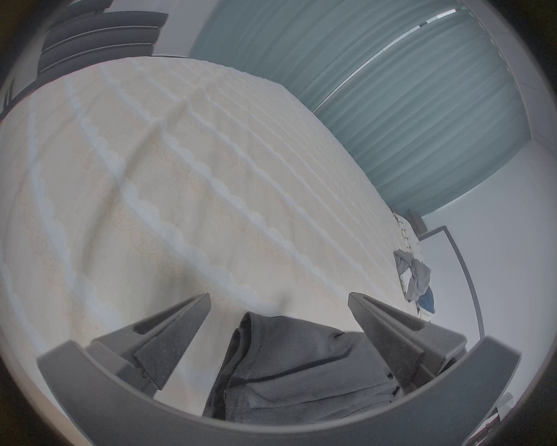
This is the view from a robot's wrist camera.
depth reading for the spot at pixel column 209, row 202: 14.5 centimeters
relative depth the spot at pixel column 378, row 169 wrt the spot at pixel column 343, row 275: 103.4 centimeters
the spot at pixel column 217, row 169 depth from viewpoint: 17.0 centimeters
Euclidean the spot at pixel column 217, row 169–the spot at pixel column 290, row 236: 12.5 centimeters
